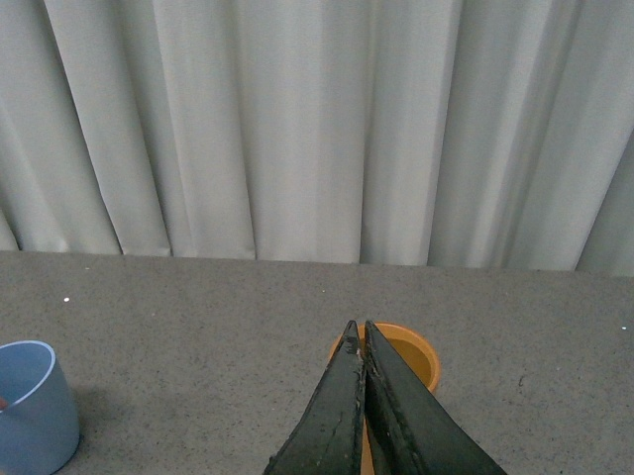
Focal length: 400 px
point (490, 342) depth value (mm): 479
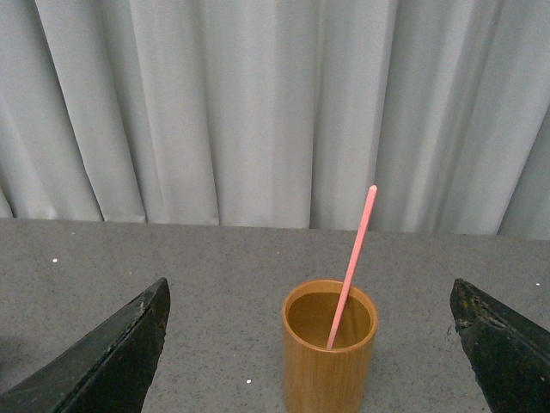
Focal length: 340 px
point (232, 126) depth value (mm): 568
